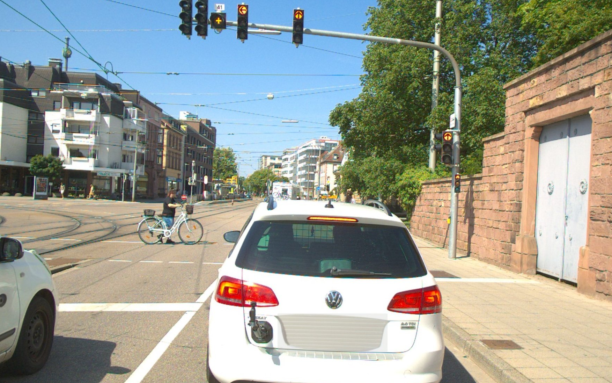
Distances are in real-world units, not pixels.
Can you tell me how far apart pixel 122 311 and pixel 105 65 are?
14530mm

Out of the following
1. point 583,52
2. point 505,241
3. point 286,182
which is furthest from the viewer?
point 286,182

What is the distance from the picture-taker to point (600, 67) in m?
8.86

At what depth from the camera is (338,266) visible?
363cm

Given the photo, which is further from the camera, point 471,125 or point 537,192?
point 471,125

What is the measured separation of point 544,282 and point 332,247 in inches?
292

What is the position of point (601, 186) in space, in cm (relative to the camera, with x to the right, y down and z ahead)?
(457, -7, 870)

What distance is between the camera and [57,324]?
504 centimetres

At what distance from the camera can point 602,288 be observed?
8.52 meters

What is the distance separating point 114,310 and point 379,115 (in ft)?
65.3

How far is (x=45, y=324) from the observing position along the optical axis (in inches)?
191

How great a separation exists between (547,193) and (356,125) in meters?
17.4

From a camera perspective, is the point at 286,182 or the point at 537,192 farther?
the point at 286,182

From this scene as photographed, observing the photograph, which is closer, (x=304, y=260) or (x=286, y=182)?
(x=304, y=260)

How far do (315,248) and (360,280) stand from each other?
0.35 m

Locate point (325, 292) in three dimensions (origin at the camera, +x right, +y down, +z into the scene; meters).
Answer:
(0.12, 0.61, 3.59)

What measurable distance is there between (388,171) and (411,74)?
18073 millimetres

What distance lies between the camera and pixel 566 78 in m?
9.98

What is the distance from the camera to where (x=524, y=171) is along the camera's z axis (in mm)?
11768

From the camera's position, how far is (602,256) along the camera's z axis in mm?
8568

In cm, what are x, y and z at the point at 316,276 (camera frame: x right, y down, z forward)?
(7, 51, 358)

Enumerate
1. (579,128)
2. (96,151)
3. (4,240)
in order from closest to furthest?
(4,240) → (579,128) → (96,151)

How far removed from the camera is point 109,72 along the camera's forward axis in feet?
65.8
